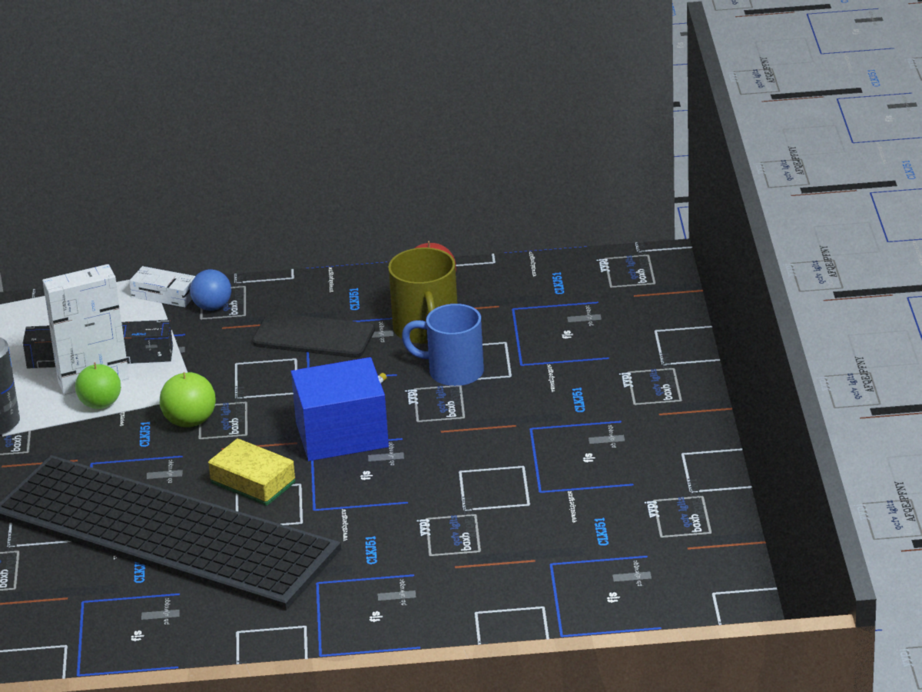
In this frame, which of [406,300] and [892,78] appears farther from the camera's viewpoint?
[892,78]

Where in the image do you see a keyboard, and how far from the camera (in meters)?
(169, 531), 3.642 meters

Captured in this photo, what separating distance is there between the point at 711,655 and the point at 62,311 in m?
1.250

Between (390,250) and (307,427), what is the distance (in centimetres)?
84.8

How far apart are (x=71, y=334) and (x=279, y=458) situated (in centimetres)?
36.0

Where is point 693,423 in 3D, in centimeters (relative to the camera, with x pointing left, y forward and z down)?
(-30.0, 380.6, 10.0)

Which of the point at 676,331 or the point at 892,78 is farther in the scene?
the point at 892,78

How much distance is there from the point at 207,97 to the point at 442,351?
724 mm

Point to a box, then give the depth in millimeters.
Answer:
[339, 409], 3746 millimeters

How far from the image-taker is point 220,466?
372.0cm

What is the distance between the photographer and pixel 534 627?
348.1cm

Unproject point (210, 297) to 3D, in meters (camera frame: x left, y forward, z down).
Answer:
(0.343, 4.049, -0.067)

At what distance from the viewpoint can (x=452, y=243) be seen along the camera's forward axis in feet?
14.944

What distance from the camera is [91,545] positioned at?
364.4cm

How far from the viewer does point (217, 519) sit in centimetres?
366.3

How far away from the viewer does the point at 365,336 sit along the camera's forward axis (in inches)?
157.35

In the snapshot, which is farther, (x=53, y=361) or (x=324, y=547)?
(x=53, y=361)

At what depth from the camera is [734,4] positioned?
634.5 cm

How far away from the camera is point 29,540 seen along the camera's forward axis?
12.037ft
